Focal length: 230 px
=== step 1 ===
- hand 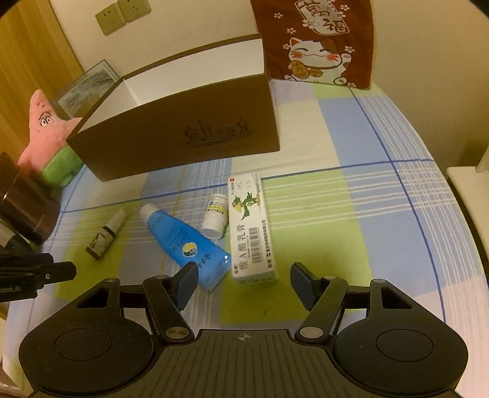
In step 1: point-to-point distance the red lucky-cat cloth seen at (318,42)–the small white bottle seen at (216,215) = 14.7 inches
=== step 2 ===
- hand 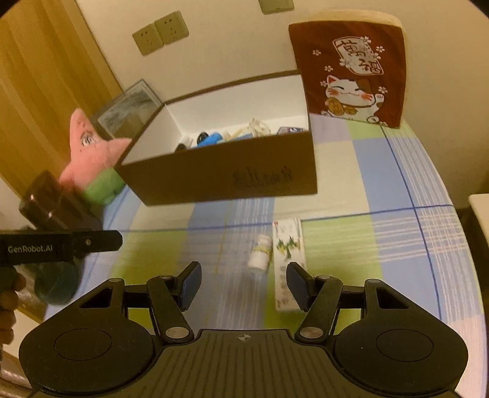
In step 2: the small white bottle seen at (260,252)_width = 1.0 inches
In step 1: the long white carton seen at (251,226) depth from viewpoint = 8.8 inches
